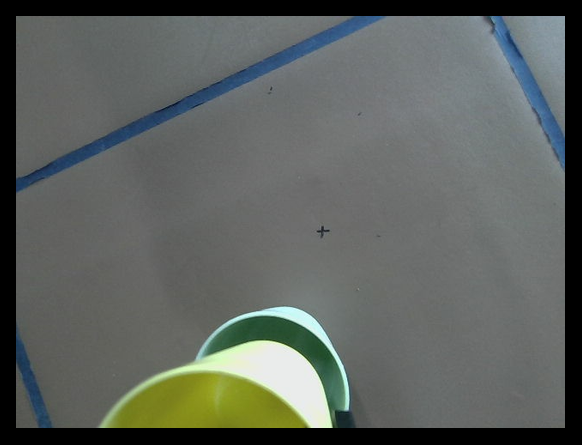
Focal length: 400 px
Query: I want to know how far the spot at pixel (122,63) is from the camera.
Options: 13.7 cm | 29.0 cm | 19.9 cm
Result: 29.0 cm
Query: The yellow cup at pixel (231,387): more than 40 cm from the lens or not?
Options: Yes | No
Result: No
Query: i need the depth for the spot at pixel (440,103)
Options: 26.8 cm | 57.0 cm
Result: 26.8 cm
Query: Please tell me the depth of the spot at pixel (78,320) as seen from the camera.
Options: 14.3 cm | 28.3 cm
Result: 28.3 cm
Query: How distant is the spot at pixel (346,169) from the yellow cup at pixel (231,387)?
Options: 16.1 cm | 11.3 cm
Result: 16.1 cm
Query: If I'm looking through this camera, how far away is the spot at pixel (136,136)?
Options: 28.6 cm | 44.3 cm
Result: 28.6 cm
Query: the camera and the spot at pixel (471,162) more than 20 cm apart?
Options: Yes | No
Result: Yes
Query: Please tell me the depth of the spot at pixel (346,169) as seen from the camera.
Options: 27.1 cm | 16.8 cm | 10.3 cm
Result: 27.1 cm
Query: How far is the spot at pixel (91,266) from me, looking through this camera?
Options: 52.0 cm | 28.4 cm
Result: 28.4 cm
